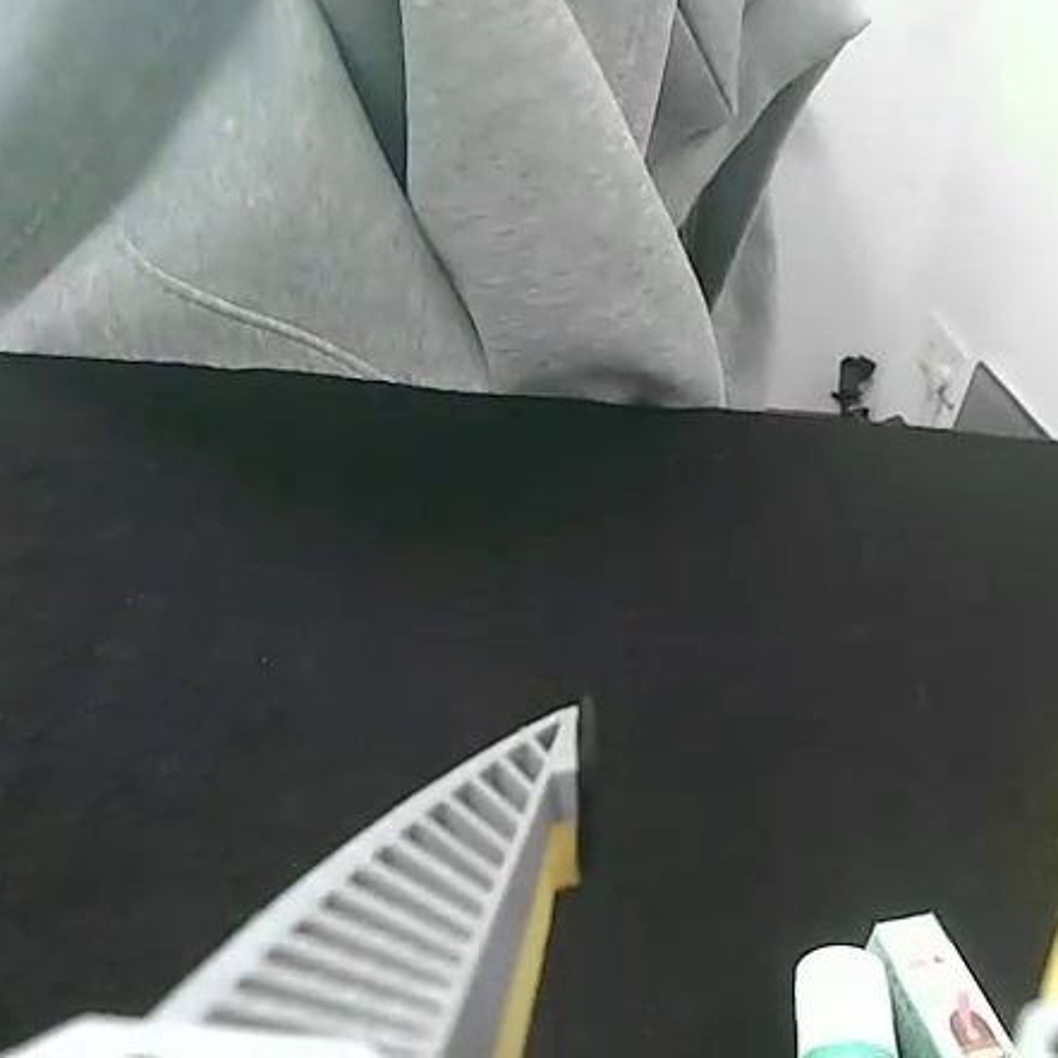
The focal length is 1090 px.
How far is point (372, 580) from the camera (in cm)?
33.5
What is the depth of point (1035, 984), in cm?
25.7
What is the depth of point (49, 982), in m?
0.220
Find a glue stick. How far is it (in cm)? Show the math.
Pixel: (836, 1008)
Edges: (795, 1001), (891, 1001)
Span in the image = 891 − 795 = 96 px
Real span ≈ 1.9 cm
Distance = focal length × real span / span in the image = 1090 × 1.9 / 96 = 21.6 cm
